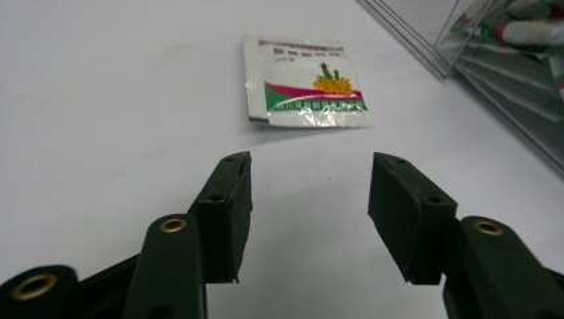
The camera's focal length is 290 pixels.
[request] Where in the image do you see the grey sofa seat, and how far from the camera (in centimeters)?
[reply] I can't find the grey sofa seat in this picture.
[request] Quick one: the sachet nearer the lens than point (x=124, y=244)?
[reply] no
